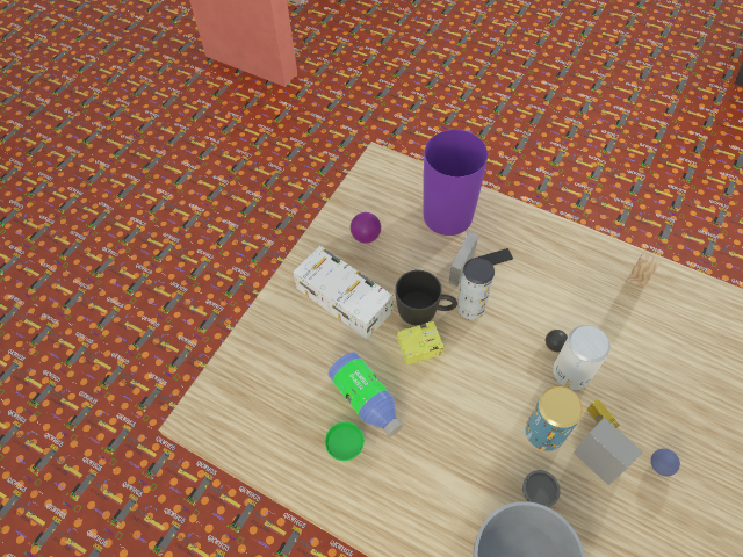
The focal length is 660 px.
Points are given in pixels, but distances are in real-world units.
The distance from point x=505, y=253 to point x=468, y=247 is 4in.
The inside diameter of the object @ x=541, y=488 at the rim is 2in.
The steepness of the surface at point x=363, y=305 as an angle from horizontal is 0°.
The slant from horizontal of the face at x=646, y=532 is 0°.
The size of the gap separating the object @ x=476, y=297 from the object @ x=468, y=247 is 1in.
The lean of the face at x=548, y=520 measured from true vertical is 5°.
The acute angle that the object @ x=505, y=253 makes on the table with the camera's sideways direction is 18°.
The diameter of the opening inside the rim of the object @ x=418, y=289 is 3in.
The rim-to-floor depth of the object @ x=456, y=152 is 7in.
